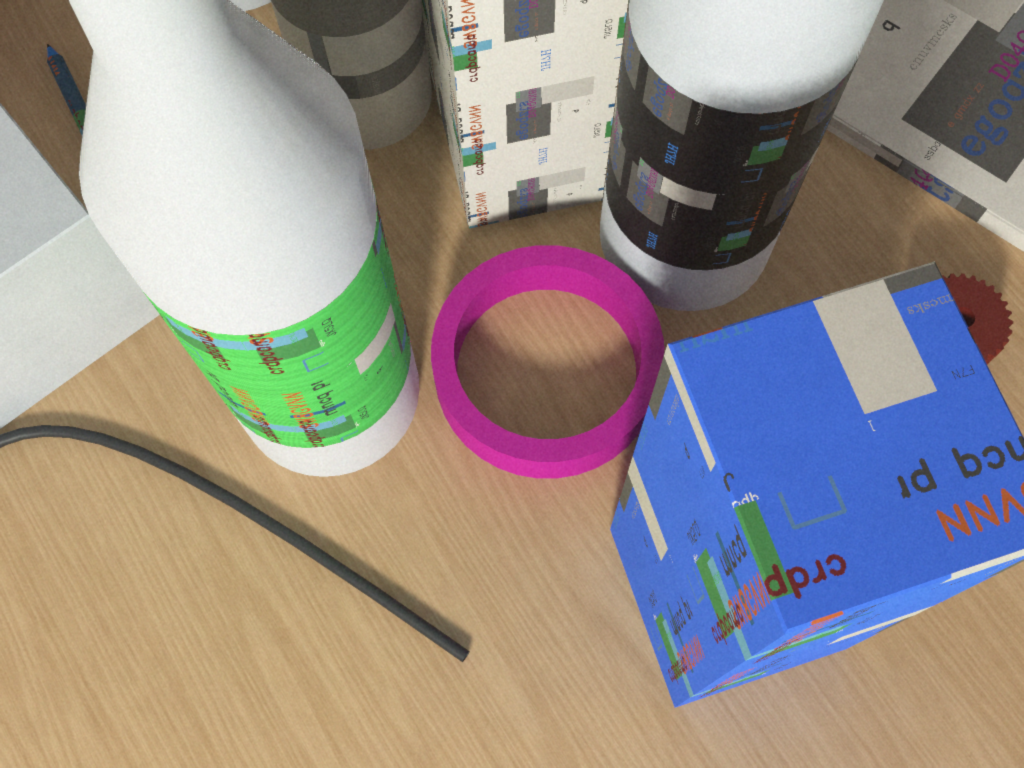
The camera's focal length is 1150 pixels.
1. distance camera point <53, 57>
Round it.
It's about 0.53 meters away.
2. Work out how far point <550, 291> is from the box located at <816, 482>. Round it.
About 0.25 meters apart.
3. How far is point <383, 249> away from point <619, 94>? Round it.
0.11 meters or so.
